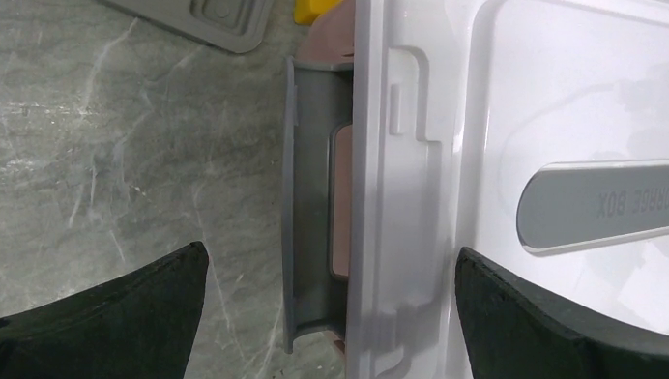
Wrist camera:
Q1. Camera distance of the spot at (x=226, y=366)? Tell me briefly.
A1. About 27.9 cm from the camera.

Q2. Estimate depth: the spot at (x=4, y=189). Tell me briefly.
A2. 21.4 cm or so.

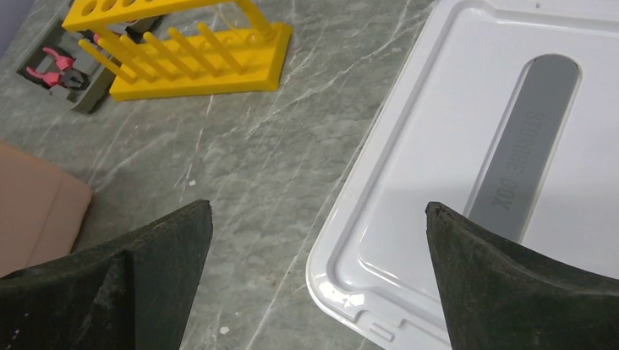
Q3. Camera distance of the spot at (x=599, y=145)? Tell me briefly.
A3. About 21.5 cm from the camera.

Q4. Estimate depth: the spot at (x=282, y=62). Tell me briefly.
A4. 37.3 cm or so.

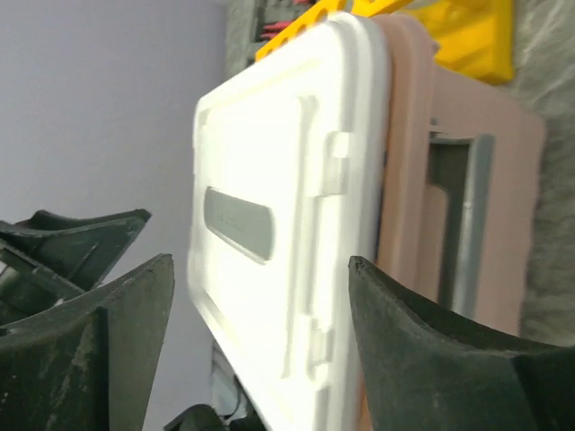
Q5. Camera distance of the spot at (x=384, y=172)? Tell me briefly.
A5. About 16.9 cm from the camera.

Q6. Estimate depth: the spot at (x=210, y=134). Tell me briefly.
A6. 35.5 cm or so.

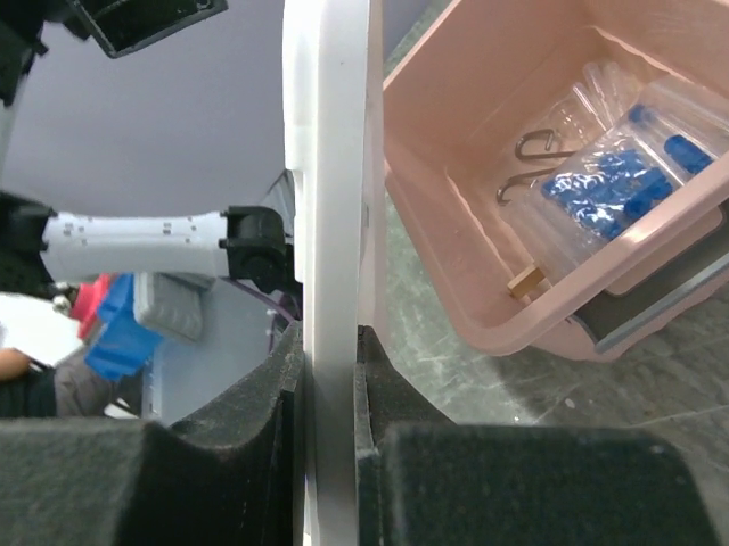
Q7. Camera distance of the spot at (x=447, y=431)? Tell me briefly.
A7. About 3.3 cm from the camera.

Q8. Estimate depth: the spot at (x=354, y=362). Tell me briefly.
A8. 10.5 cm or so.

